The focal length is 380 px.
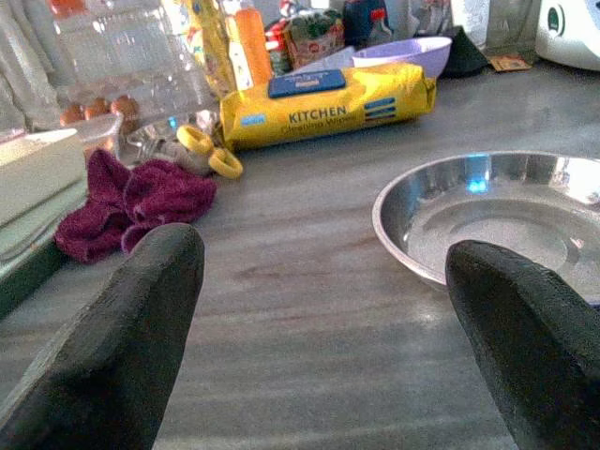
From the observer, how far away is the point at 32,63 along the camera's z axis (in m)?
0.757

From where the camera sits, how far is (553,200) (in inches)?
9.22

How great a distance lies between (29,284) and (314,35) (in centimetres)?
47.3

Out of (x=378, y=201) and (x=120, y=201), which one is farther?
(x=120, y=201)

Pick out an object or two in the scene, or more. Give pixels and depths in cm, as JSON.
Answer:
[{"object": "plate", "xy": [487, 219], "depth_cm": 23.9}]

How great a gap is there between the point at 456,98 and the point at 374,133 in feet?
0.451

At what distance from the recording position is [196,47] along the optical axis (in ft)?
2.113

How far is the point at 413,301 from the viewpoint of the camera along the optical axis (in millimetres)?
199

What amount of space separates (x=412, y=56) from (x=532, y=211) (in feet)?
1.026

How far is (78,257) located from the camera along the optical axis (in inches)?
11.72

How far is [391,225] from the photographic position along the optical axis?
0.230 meters

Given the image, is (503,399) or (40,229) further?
(40,229)

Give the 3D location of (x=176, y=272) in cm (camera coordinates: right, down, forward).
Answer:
(-2.7, 1.0, 8.0)

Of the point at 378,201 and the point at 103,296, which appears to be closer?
the point at 103,296

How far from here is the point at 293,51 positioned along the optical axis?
1.874ft

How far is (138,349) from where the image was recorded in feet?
0.206

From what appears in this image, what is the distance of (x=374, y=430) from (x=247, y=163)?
323 millimetres

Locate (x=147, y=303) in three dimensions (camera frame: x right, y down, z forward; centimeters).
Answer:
(-2.7, 1.3, 6.6)
